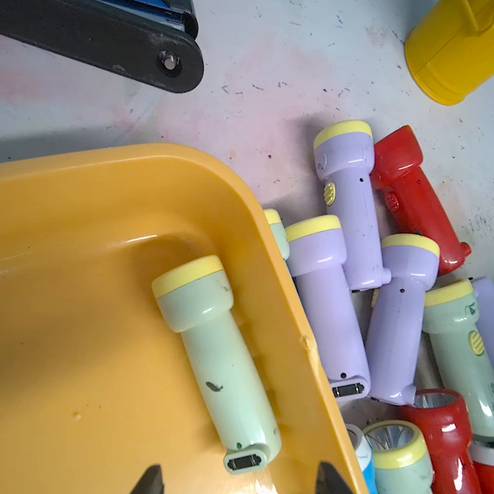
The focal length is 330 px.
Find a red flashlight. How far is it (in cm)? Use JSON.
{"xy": [411, 200], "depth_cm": 27.6}
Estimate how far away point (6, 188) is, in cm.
14.8
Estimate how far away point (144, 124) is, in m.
0.24
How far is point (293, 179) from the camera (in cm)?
28.0
